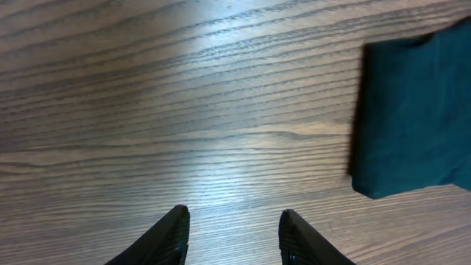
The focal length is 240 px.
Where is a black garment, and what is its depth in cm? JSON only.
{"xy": [416, 110], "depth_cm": 20.0}
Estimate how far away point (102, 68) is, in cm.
15.5
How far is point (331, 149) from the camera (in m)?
0.219
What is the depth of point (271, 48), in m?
0.173
